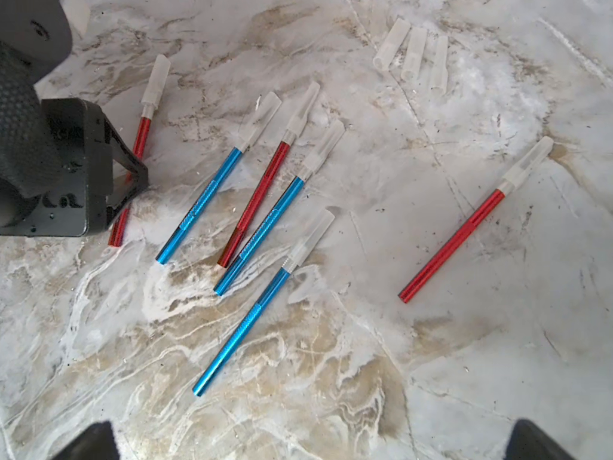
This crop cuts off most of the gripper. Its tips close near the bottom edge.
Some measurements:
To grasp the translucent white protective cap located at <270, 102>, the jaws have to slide left.
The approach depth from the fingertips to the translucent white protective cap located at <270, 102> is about twenty-four centimetres.
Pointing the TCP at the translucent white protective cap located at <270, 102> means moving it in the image up.
